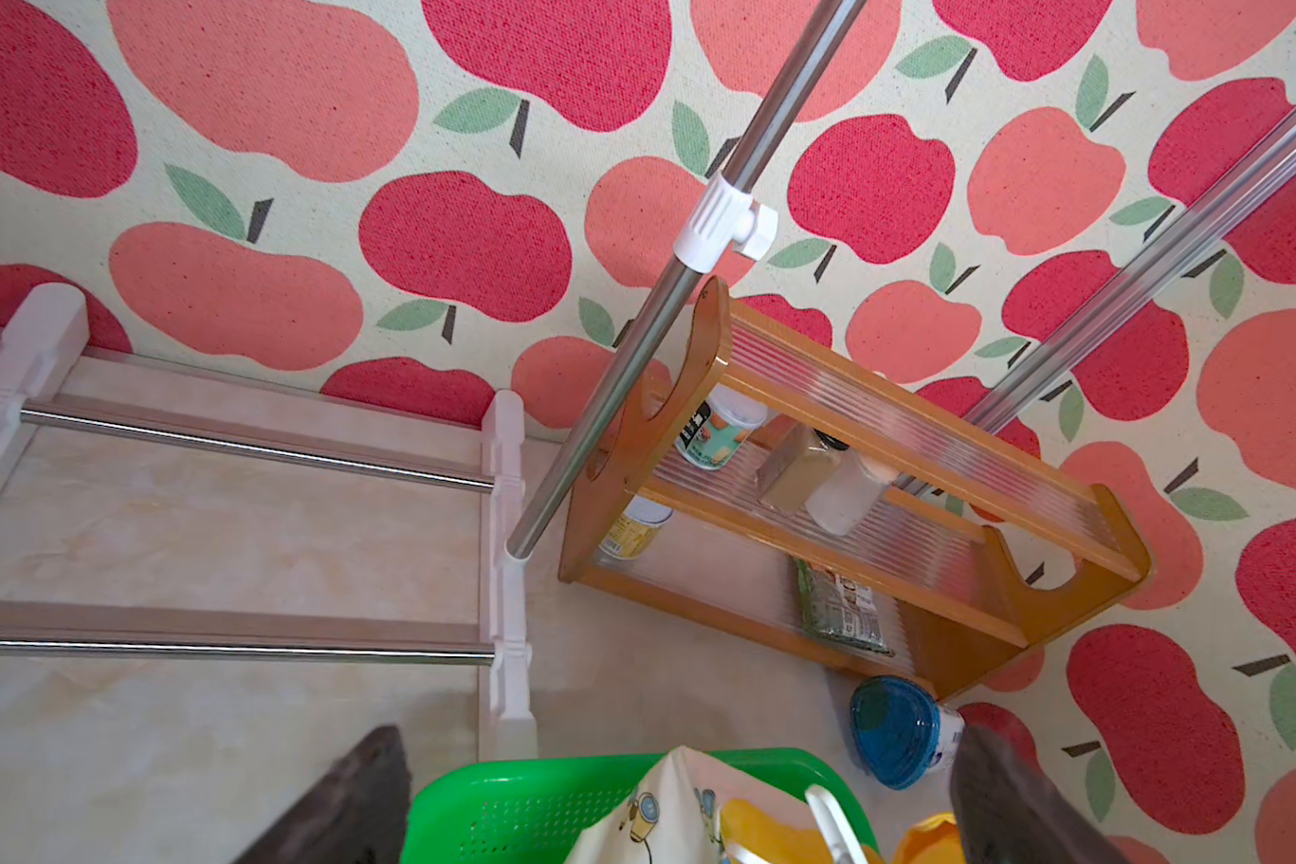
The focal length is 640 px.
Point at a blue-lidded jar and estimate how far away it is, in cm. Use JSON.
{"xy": [899, 728], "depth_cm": 65.3}
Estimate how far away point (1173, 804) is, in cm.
63.6
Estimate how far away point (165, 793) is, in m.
0.39
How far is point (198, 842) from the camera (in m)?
0.38
